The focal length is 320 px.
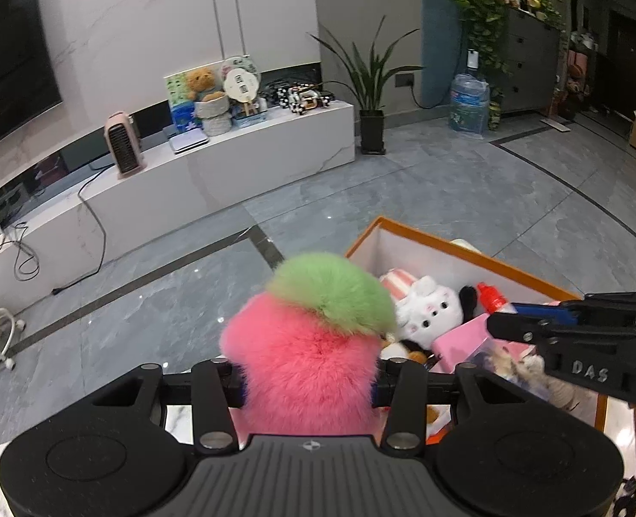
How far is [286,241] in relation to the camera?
1151mm

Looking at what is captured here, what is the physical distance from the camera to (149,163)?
3.618ft

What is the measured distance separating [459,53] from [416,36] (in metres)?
0.473

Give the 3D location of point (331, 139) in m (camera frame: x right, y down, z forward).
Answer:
(0.065, -0.564, 1.437)

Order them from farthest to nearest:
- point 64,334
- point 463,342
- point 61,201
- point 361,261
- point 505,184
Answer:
point 505,184 > point 61,201 > point 64,334 > point 361,261 > point 463,342

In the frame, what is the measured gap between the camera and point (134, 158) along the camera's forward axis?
1008 mm

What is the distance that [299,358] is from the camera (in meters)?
0.104

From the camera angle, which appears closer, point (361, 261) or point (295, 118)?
point (361, 261)

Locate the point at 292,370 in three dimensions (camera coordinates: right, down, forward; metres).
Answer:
(-0.008, 0.037, 0.101)

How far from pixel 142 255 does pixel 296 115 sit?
0.888 meters

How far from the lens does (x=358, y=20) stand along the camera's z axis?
1.366 meters

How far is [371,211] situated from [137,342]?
98.1cm

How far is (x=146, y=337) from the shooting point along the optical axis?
87.6 centimetres

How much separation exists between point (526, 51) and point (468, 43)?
1.685 ft

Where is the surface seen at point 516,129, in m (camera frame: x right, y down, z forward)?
(1.544, -1.020, 1.995)

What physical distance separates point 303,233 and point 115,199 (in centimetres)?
75.1

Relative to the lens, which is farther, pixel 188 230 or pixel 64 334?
pixel 188 230

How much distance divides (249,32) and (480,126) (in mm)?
1529

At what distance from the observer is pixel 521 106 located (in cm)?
200.9

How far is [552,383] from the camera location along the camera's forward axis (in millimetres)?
226

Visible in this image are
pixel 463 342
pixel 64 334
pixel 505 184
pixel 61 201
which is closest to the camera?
pixel 463 342

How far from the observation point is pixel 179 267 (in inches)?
43.32
